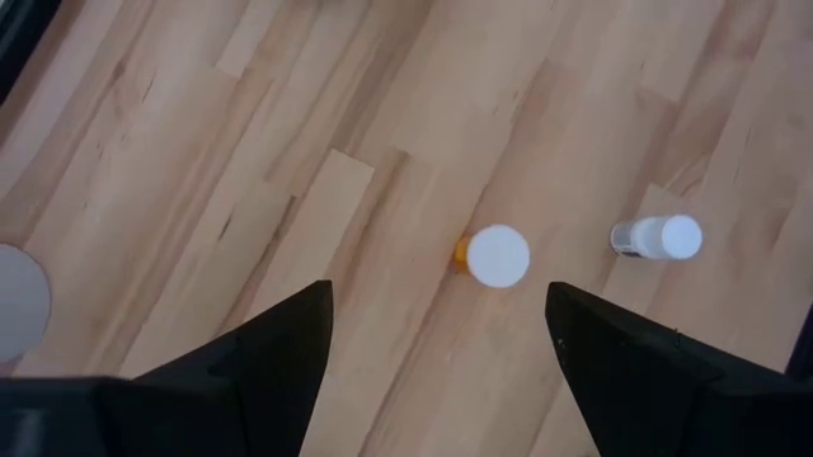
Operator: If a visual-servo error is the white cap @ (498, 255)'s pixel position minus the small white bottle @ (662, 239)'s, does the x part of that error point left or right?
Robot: Left
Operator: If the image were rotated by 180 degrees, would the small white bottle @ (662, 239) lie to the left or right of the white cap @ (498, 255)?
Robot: Left
